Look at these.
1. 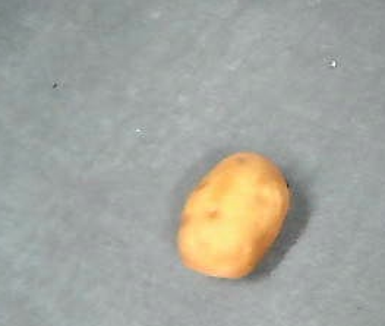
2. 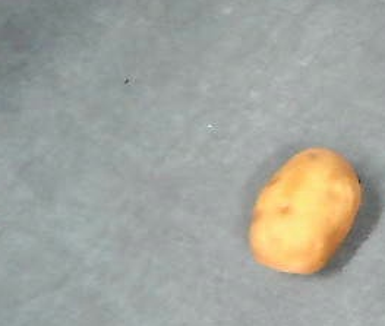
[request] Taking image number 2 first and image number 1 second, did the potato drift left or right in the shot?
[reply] Left.
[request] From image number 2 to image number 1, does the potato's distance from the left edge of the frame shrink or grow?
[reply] Shrink.
